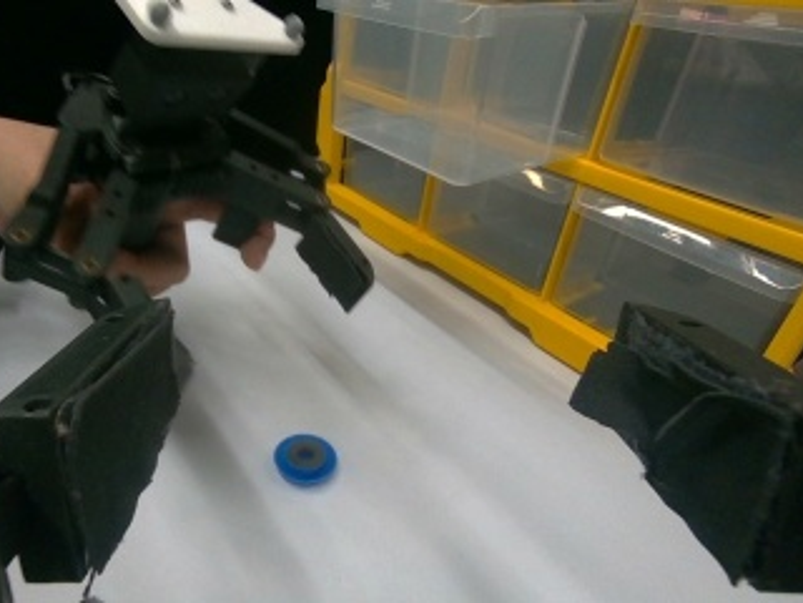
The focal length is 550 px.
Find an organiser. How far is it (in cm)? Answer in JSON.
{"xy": [470, 81], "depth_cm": 24.7}
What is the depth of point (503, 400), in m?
0.310
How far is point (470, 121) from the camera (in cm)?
25.4
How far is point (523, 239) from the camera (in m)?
0.366
